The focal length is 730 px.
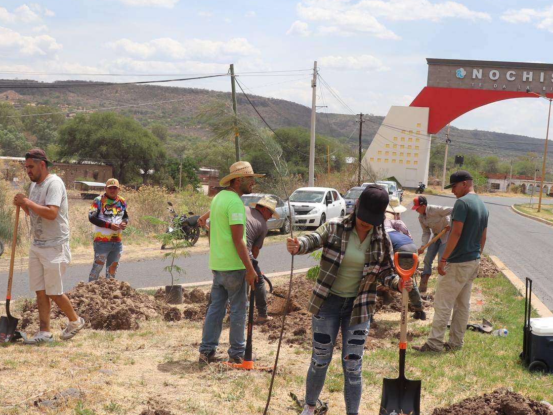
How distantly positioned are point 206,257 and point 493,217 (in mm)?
26660

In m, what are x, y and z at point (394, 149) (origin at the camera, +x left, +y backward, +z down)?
(-7.22, -44.96, -3.55)

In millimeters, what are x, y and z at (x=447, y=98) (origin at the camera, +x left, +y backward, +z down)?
(-9958, -42966, -6322)

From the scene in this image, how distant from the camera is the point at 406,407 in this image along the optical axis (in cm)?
498

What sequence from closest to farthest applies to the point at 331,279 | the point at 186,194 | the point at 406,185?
the point at 331,279 → the point at 186,194 → the point at 406,185

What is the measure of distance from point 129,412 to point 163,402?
0.35 meters

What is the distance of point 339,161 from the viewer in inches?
2918

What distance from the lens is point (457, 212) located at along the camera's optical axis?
284 inches

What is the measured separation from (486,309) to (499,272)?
4.42m

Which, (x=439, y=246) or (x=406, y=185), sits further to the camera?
(x=406, y=185)

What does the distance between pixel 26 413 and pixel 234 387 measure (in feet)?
5.45

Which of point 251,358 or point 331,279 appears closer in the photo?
point 331,279

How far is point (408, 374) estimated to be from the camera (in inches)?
256

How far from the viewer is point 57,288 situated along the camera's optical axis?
695cm

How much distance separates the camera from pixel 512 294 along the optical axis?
453 inches

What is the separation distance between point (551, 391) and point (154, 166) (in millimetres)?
61358

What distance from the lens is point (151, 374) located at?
6162 mm

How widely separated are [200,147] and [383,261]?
72.3 metres

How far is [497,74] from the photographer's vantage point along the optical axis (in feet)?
139

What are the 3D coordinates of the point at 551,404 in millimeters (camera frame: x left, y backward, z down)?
(-2177, -5714, 1562)

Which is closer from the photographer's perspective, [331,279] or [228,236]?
[331,279]

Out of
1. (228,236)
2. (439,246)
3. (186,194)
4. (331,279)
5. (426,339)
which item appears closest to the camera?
(331,279)

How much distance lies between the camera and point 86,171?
58.8m
